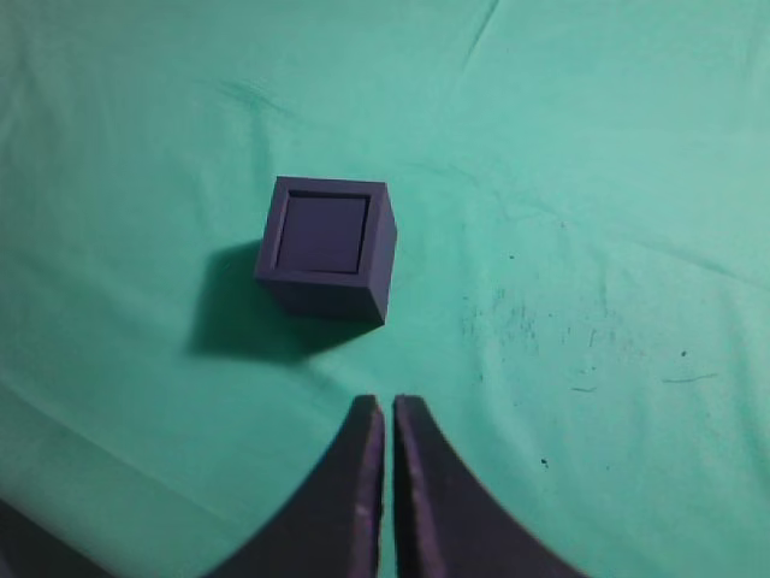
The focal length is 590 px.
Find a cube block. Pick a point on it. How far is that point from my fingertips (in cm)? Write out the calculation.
Where the fingertips would meet: at (382, 391), depth ≈ 12.1 cm
Cube block: at (323, 233), depth ≈ 40.4 cm
Forward = object depth - fingertip depth = 40.4 - 12.1 = 28.3 cm
Right of the fingertips ≈ -4.3 cm
Down from the fingertips ≈ -4.9 cm
Distance = sqrt(forward^2 + right^2 + down^2) = sqrt(28.3^2 + (-4.3)^2 + (-4.9)^2) = 29.0 cm
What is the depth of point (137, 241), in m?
0.518
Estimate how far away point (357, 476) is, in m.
0.085
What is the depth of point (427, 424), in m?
0.099
